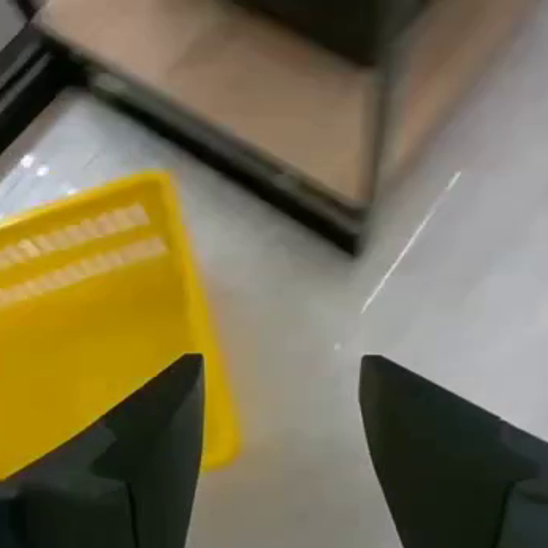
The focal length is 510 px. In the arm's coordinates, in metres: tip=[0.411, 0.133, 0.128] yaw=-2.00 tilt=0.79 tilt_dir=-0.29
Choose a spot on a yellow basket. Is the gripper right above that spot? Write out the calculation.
Yellow basket: at (11, 339)
Going straight down, the gripper lands at: (301, 450)
Error right in the image ≈ -0.131 m
Error up in the image ≈ 0.049 m
Image right, in the arm's axes = (cos(yaw), sin(yaw)) = (cos(-2.00), sin(-2.00)) = (-0.416, -0.909)
Image up, in the arm's axes = (-sin(yaw), cos(yaw)) = (0.909, -0.416)
Move = error right * image right + error up * image up = -0.131 * (-0.416, -0.909) + 0.049 * (0.909, -0.416) = (0.099, 0.099) m
New position = tip + move = (0.411, 0.133) + (0.099, 0.099) = (0.510, 0.232) m
Length of the move = sqrt(0.099^2 + 0.099^2) = 0.140 m
Lined up (within 0.02 m)? 0.140 >= 0.02, so no
